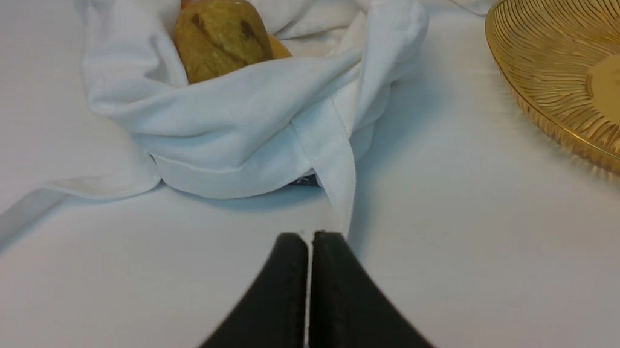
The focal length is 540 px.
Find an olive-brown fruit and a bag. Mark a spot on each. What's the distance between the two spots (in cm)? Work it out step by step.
Olive-brown fruit: at (219, 37), depth ≈ 25.7 cm
Bag: at (246, 125), depth ≈ 24.9 cm
Offset in the image plane ≈ 4.4 cm
Depth offset = 25.7 − 24.9 = 0.8 cm
Distance = √(offset in the image plane² + depth offset²) = √(4.4² + 0.8²) = 4.5 cm
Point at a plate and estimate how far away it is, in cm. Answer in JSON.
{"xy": [549, 34], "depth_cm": 39.6}
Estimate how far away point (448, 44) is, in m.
0.420
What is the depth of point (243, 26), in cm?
26.0
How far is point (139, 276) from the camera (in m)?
0.284
